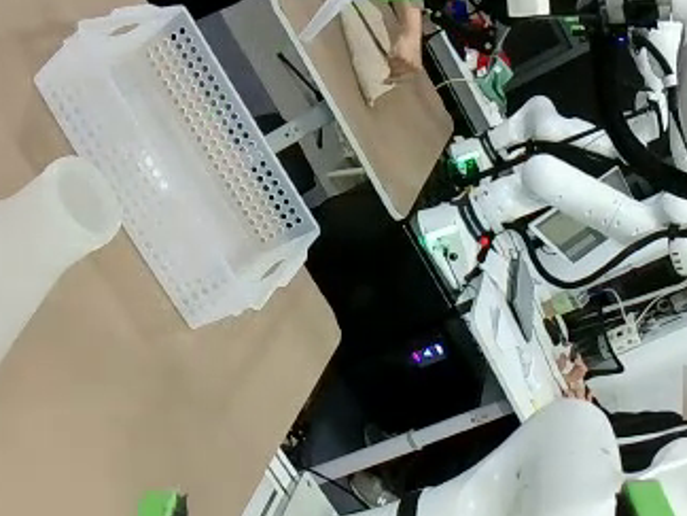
The point at [278, 54] and the point at [639, 330]: which is further from the camera? The point at [639, 330]
Using depth, how far is the point at [278, 54] from the point at [639, 330]? 2.72 metres
Which of these is closer to the viewer: the point at [308, 500] or the point at [58, 3]? The point at [58, 3]
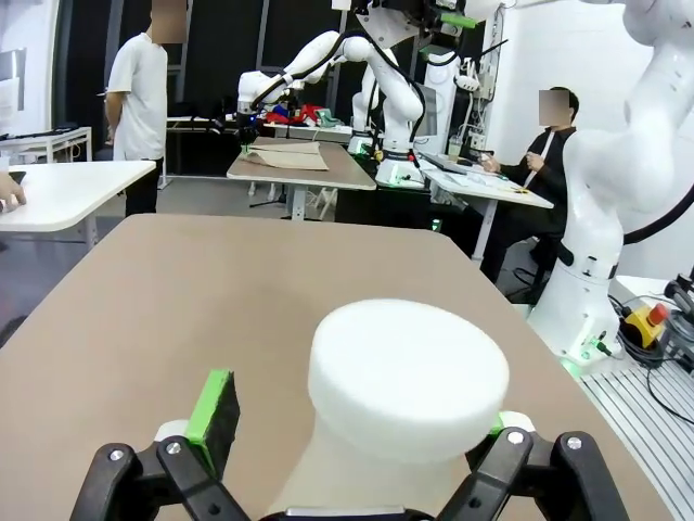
The point at [171, 397] and the point at [227, 251]: which is further from the camera? The point at [227, 251]
Using depth, how far is the point at [174, 470] from the point at [171, 397]? 0.23 metres
Which of these is closer to the viewer: the point at [293, 330] or the point at [424, 335]? The point at [424, 335]
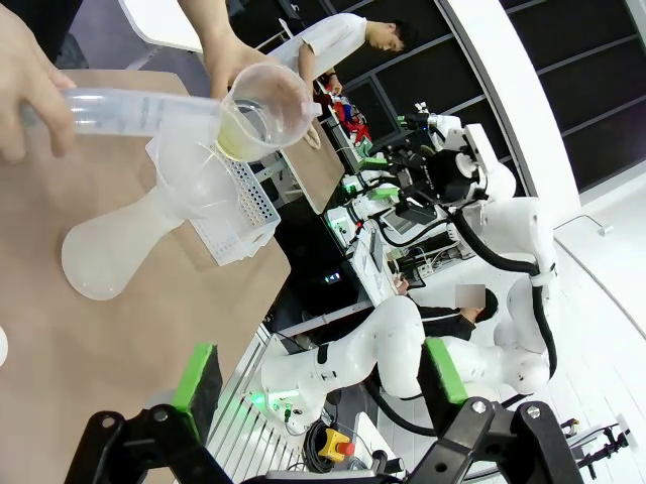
The point at [276, 357] and the point at [394, 464]: which is further from the camera? The point at [394, 464]
Using depth, how far is the point at [596, 159] from the point at [536, 193]? 1.07 metres
Which of these is closer to the viewer: the point at [594, 140] or the point at [173, 328]? The point at [173, 328]
